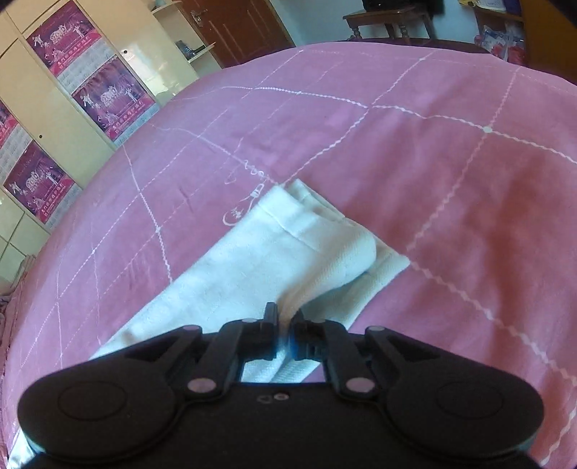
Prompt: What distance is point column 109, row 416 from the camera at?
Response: 0.039 m

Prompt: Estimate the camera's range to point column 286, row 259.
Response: 0.175 m

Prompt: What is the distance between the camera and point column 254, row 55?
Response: 2.077 m

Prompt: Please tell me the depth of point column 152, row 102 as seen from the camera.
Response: 1.456 m

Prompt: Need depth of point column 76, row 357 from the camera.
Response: 0.288 m

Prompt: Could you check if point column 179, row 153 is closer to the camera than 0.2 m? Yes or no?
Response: No

